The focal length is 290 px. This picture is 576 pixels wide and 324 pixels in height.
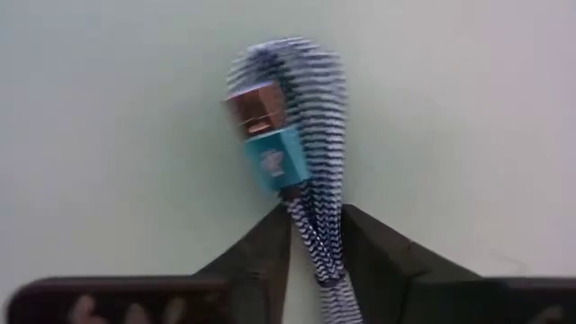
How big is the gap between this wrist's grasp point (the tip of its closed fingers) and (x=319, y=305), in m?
0.046

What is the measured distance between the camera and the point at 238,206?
114mm

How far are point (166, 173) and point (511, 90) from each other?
128mm

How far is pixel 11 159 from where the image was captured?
104 mm

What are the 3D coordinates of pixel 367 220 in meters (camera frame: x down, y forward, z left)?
(0.017, 0.089, -0.024)

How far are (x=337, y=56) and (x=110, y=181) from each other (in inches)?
3.68

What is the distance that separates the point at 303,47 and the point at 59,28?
3.02 inches

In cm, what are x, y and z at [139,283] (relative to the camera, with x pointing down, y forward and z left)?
(1.4, 3.4, 1.8)

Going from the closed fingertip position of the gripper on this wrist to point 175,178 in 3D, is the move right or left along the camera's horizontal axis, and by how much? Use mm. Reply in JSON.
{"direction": "left", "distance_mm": 53}

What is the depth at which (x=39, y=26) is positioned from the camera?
0.090 meters

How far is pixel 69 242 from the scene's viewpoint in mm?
117

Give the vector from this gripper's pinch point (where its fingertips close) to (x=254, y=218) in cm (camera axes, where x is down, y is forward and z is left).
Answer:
(0.2, 0.7, 2.5)

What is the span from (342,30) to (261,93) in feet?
0.116

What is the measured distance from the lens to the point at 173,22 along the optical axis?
0.299 feet

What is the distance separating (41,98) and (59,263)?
6.8 cm

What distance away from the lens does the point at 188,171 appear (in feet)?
0.355

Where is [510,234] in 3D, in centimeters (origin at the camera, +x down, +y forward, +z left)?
(3.0, 12.4, -9.4)

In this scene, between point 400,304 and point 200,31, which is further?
point 200,31

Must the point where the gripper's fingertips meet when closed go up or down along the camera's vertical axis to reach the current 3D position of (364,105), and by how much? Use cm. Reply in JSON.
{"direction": "up", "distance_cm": 4.0}

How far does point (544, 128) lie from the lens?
0.108 m

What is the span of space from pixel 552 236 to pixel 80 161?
0.193m

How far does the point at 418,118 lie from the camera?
10.5cm

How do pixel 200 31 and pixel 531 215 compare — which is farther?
pixel 531 215

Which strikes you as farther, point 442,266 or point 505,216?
point 505,216

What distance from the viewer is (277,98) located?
87 mm

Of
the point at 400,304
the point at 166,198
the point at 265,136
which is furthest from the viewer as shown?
the point at 166,198

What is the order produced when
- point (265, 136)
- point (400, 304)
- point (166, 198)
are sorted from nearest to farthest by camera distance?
point (400, 304) < point (265, 136) < point (166, 198)
